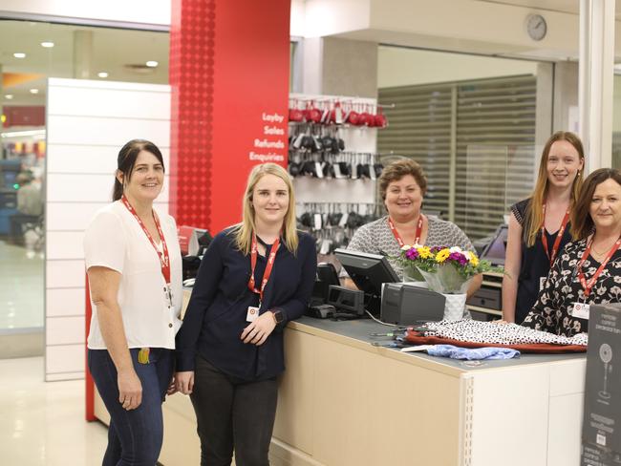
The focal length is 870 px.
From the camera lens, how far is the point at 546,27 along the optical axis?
10.0 meters

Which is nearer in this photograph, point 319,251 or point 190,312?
point 190,312

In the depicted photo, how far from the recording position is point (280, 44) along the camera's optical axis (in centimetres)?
819

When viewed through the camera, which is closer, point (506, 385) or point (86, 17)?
point (506, 385)

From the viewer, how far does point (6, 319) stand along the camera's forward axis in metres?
8.05

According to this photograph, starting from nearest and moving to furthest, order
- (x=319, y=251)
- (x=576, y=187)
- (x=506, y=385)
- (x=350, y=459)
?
(x=506, y=385), (x=350, y=459), (x=576, y=187), (x=319, y=251)

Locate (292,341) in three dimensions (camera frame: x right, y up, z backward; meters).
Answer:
(-0.08, -0.47, -3.81)

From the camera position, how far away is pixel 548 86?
1110 cm

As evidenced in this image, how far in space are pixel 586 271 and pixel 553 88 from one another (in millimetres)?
8080

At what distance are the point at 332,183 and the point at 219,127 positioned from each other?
62.5 inches

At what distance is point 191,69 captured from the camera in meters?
7.74

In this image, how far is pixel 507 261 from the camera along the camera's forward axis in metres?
4.43

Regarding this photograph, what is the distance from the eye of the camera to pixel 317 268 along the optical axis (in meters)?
4.17

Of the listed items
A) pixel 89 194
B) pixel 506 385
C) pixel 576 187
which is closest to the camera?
pixel 506 385

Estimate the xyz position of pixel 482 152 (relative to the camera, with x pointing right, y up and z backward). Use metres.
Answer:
(1.99, 0.93, -10.06)

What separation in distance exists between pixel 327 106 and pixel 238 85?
1.20 meters

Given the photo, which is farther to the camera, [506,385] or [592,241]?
[592,241]

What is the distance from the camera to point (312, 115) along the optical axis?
8.57 meters

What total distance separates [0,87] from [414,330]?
581cm

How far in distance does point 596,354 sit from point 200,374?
1559 millimetres

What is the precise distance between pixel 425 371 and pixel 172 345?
3.28ft

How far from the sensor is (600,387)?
3.07 meters

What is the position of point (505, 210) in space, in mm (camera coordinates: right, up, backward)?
(2305, 265, -10305)
